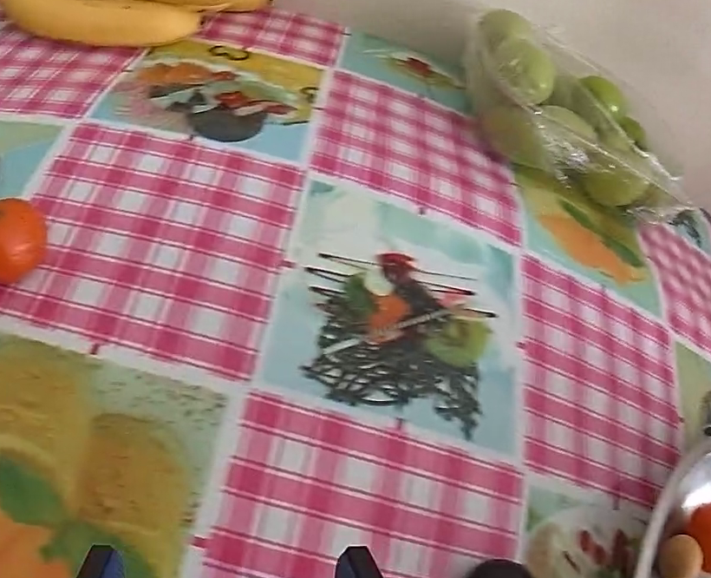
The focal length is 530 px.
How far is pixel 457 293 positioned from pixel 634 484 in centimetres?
13.4

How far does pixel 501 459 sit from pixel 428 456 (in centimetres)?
3.6

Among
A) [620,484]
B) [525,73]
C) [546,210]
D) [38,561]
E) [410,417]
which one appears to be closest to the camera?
[38,561]

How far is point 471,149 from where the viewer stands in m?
0.343

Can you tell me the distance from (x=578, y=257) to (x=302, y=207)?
0.566 feet

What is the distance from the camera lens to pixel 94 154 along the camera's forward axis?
241mm

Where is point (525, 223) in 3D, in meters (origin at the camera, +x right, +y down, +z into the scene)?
(0.102, -0.043, 0.309)

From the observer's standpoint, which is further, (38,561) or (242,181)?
(242,181)

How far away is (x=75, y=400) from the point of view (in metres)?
0.171

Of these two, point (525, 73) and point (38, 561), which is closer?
point (38, 561)

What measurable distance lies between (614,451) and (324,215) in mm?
186

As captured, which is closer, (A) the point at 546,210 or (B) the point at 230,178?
(B) the point at 230,178

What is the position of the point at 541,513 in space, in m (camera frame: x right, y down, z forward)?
(0.085, 0.090, 0.208)

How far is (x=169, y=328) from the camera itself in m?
0.200

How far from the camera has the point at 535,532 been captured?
0.202 meters

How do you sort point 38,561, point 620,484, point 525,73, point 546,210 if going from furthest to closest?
point 546,210
point 525,73
point 620,484
point 38,561

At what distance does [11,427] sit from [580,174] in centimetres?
35.8

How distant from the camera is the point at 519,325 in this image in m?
0.262

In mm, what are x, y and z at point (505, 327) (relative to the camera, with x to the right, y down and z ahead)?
(74, 16, 258)

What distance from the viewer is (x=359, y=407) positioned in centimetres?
20.7

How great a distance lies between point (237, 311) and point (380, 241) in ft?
0.273

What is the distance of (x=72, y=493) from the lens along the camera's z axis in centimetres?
15.2

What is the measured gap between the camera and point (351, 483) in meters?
0.188
